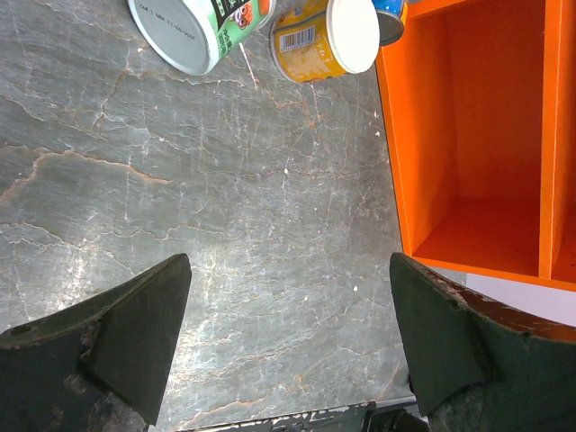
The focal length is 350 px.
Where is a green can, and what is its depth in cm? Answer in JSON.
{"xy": [193, 33], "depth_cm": 20.5}
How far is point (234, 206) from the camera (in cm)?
29.9
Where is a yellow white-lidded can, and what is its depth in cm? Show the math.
Location: (322, 40)
Edge pixels: (271, 48), (378, 28)
Apparent size = sqrt((378 - 271)**2 + (48 - 28)**2) = 109 px
Physical size ~ 9.4 cm
Distance = focal length * physical size / apparent size = 350 * 9.4 / 109 = 30.2 cm
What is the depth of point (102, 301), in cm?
9.6
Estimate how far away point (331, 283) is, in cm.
41.0
